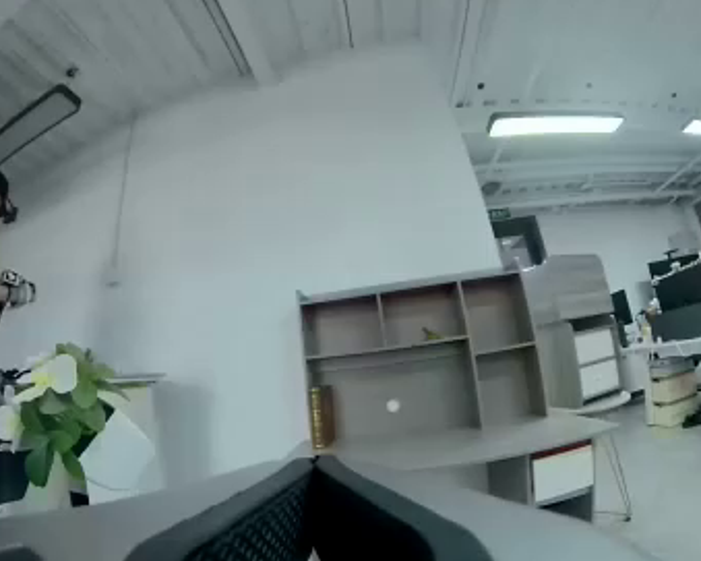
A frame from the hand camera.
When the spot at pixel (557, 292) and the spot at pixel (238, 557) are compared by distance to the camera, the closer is the spot at pixel (238, 557).
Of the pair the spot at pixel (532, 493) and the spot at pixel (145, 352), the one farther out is the spot at pixel (145, 352).
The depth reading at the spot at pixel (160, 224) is 5.0 ft.
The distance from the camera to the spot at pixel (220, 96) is 5.7 ft.
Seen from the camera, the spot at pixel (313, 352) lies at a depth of 4.0 ft.
